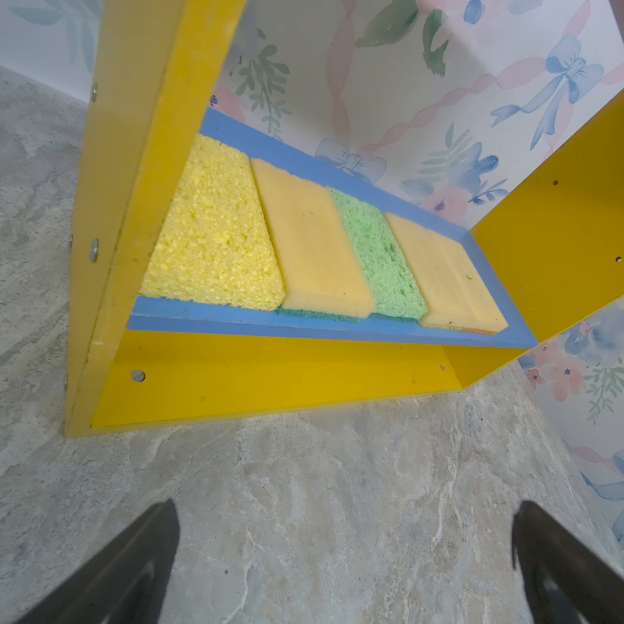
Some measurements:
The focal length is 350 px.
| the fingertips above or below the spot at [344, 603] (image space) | above |
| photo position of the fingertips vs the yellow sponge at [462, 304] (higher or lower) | lower |
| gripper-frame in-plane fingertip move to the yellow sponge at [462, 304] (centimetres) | 12 right; 5 down |
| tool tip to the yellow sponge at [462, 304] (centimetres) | 28 |
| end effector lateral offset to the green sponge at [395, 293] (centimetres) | 4 right |
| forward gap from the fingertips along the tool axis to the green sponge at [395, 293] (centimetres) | 19 |
